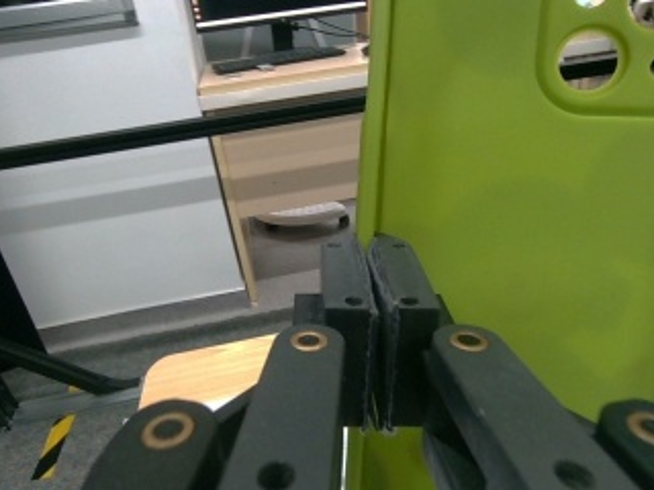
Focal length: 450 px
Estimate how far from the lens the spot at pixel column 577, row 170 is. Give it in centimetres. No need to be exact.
14 centimetres from the camera.
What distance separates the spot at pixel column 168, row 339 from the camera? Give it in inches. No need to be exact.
Somewhere near 57 inches.
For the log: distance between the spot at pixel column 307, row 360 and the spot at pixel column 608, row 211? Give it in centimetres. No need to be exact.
They're about 13 centimetres apart.
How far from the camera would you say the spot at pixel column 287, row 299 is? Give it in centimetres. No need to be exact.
Approximately 157 centimetres.
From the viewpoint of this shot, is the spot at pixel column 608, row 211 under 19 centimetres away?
Yes
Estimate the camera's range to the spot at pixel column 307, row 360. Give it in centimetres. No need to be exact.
Depth: 7 centimetres.
